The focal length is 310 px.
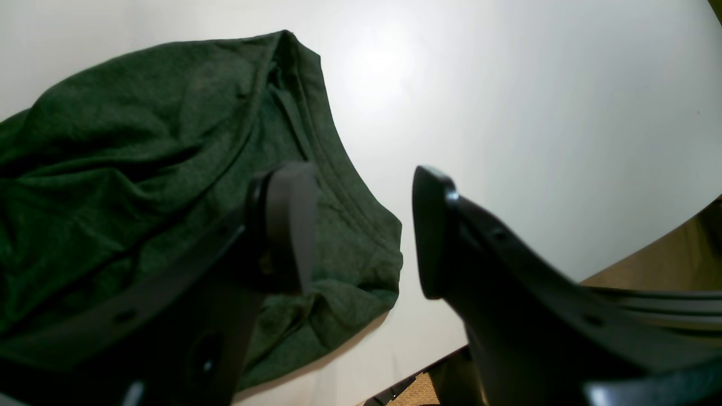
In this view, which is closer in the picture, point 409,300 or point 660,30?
point 409,300

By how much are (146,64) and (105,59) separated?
1.21 inches

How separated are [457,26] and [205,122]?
251mm

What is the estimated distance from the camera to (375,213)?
0.234m

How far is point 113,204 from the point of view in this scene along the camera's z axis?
183mm

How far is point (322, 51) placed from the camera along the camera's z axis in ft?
0.831

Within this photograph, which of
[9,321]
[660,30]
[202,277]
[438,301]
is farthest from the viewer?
[660,30]

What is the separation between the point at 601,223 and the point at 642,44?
0.271 m

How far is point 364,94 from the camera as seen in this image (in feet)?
0.842

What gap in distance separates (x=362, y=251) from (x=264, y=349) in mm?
89

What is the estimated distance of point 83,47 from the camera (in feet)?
0.670

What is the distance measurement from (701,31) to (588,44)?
0.270m

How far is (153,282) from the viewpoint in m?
0.063

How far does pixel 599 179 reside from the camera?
0.322 m

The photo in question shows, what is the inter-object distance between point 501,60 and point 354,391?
326mm

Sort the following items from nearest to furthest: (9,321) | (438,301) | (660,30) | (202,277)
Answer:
(202,277)
(9,321)
(438,301)
(660,30)

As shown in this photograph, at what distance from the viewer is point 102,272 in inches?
7.01

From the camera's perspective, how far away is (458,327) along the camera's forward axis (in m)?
0.242

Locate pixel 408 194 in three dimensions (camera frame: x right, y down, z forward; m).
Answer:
(0.039, -0.008, 0.252)

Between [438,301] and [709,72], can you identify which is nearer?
[438,301]

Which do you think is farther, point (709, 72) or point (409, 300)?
point (709, 72)

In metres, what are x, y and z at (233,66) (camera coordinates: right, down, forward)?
(-0.090, -0.097, 0.219)

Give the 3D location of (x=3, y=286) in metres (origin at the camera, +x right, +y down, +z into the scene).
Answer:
(-0.195, 0.046, 0.165)
